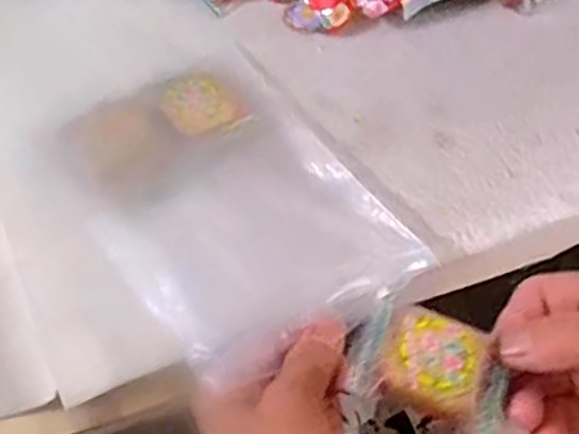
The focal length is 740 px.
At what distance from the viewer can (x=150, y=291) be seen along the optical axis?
1.139 ft

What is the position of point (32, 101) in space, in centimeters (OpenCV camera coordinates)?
(-15.0, -6.7, 43.2)

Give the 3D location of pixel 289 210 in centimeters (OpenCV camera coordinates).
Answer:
(0.0, -0.3, 38.2)

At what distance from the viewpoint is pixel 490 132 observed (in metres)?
0.432

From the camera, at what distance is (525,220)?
1.318ft

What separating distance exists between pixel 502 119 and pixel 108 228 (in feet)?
0.756

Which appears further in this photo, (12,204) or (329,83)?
(329,83)

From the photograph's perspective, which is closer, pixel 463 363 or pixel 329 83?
pixel 463 363

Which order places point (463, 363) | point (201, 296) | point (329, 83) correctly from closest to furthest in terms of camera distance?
point (463, 363) < point (201, 296) < point (329, 83)

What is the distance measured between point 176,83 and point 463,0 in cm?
19.3

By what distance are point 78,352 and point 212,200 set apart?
101 millimetres

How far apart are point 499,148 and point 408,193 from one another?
6.1 cm

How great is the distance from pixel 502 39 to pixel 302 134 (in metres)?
0.145

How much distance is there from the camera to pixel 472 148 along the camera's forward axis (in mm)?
428

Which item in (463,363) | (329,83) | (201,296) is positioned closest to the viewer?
(463,363)

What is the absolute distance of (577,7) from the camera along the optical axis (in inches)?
19.24

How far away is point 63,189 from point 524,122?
0.854 feet

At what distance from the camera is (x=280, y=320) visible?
337mm

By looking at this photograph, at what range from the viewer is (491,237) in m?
0.396

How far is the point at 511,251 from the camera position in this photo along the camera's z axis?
396 mm

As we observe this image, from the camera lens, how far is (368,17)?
0.467 metres

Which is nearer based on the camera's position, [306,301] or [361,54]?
[306,301]

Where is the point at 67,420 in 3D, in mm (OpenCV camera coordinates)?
(-118, 108, 384)
